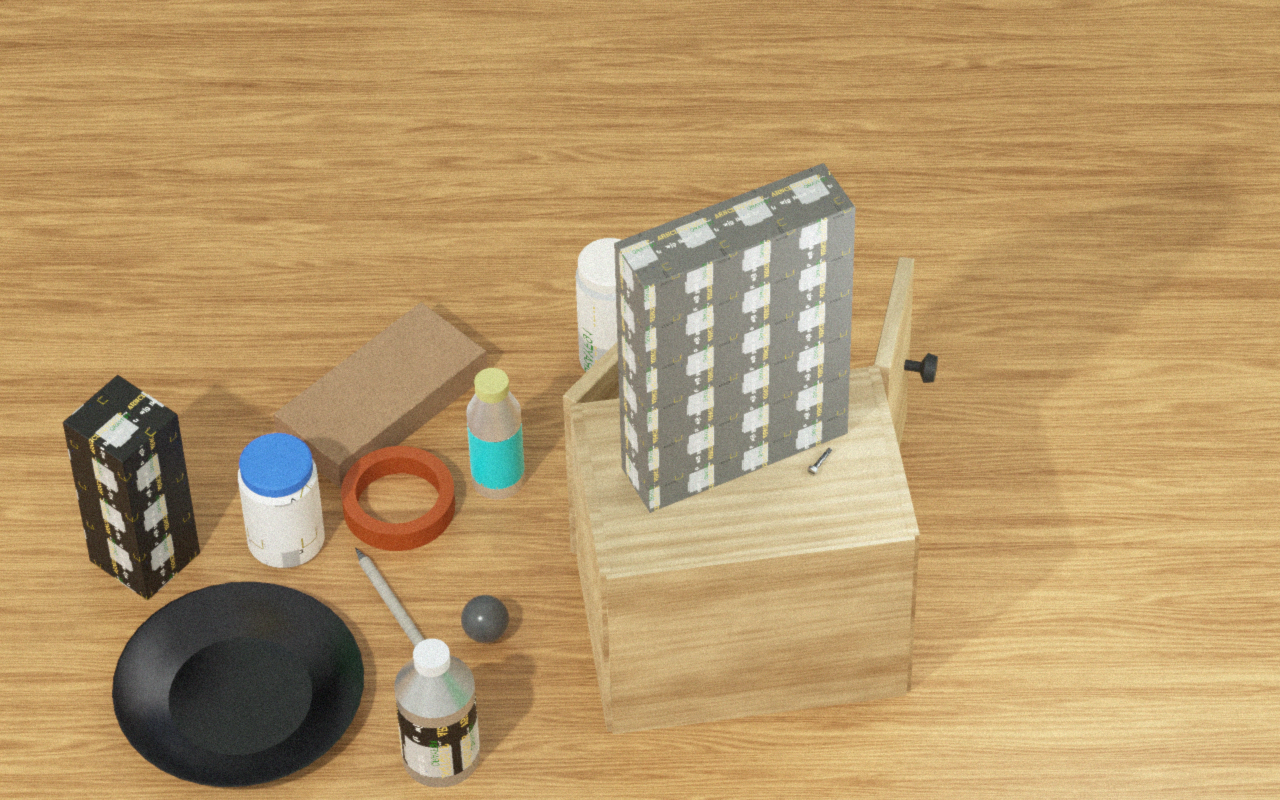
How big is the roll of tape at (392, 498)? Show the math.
True span ≈ 10.1 cm
Edges: (342, 498), (454, 498)
Span in pixels = 454 − 342 = 112 px
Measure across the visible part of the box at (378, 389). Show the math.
True span ≈ 9.5 cm
Edges: (352, 354), (412, 432)
Span in pixels = √((412 − 352)² + (432 − 354)²) = 98 px
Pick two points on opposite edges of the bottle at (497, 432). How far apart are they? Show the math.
True span ≈ 4.7 cm
Edges: (468, 435), (521, 431)
Span in pixels = √((521 − 468)² + (435 − 431)²) = 53 px
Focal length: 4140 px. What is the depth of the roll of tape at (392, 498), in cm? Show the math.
Distance from the camera = focal length × true span ÷ span in pixels = 4140 × 10.1 ÷ 112 = 373.3 cm
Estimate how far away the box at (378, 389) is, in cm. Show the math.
Distance from the camera = focal length × true span ÷ span in pixels = 4140 × 9.5 ÷ 98 = 401.3 cm
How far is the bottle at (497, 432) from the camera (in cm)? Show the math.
Distance from the camera = focal length × true span ÷ span in pixels = 4140 × 4.7 ÷ 53 = 367.1 cm
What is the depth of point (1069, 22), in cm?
412.4
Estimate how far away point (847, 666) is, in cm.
356.1
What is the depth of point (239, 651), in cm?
364.6
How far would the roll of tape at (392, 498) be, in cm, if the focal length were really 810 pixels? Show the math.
Distance from the camera = focal length × true span ÷ span in pixels = 810 × 10.1 ÷ 112 = 73.0 cm
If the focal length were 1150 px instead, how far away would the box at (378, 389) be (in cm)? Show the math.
Distance from the camera = focal length × true span ÷ span in pixels = 1150 × 9.5 ÷ 98 = 111.5 cm
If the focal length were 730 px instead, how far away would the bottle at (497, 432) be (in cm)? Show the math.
Distance from the camera = focal length × true span ÷ span in pixels = 730 × 4.7 ÷ 53 = 64.7 cm
